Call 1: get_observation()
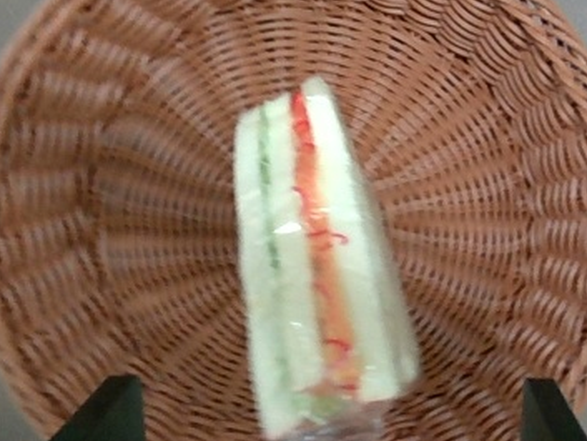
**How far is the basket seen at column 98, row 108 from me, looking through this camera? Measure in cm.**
Around 31.9 cm.

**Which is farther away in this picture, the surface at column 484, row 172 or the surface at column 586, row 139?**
The surface at column 484, row 172.

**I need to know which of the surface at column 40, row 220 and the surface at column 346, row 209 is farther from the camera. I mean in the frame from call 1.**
The surface at column 40, row 220.

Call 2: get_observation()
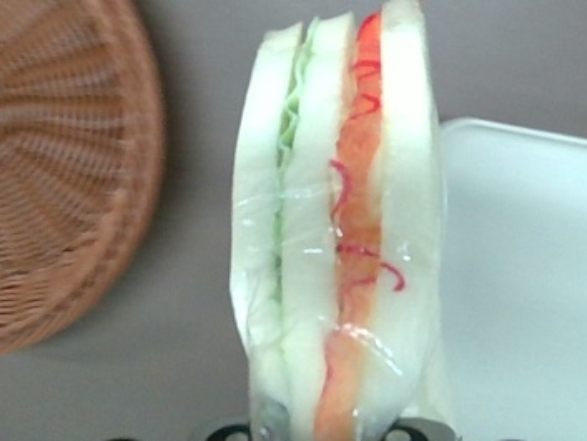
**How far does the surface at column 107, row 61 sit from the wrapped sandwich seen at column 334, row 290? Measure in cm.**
Around 31.3 cm.

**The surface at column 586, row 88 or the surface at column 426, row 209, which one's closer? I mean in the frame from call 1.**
The surface at column 586, row 88.

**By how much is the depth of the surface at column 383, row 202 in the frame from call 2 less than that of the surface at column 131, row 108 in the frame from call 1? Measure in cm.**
18.1 cm.

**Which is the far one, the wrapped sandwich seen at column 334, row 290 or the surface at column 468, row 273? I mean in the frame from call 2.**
The surface at column 468, row 273.

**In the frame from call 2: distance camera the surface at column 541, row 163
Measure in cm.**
Around 38.4 cm.

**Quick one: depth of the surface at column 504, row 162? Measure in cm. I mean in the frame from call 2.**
Around 38.8 cm.

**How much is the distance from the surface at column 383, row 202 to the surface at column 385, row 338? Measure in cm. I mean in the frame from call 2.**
Around 3.0 cm.

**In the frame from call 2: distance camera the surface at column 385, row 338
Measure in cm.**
Around 13.1 cm.

